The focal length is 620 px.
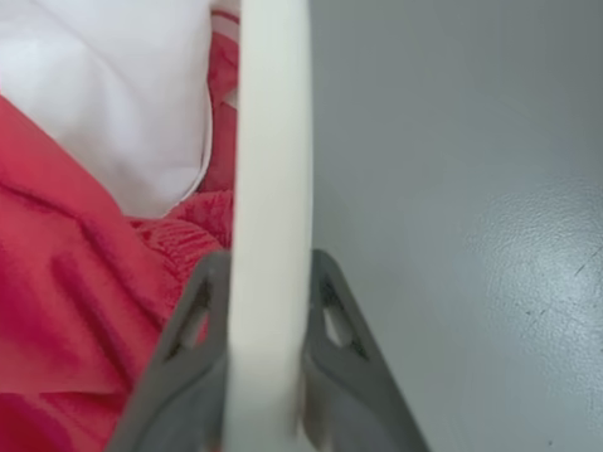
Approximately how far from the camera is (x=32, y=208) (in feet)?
0.431

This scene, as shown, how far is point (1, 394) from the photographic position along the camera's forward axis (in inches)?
5.38

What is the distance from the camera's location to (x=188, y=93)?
19.5 centimetres

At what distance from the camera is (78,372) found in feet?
0.440

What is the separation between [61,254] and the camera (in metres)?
0.131

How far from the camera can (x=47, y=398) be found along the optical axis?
0.136 meters

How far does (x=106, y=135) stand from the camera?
0.617 ft

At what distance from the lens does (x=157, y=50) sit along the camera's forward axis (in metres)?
0.183
